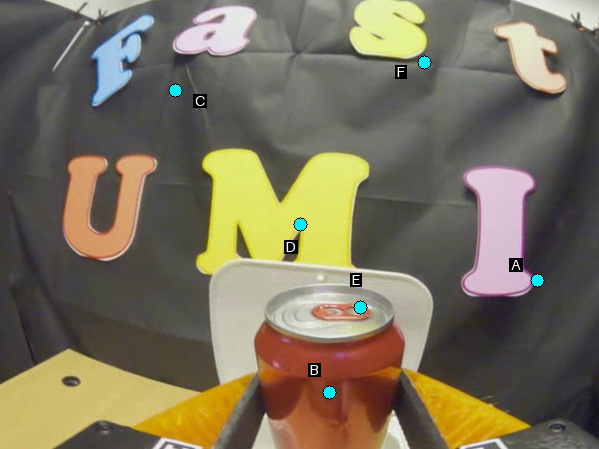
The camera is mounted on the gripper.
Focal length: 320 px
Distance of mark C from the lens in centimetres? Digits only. 66
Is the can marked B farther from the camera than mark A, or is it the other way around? mark A
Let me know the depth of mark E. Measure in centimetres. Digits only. 12
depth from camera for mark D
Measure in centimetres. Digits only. 61
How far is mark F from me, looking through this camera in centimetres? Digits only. 59
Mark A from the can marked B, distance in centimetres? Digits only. 67
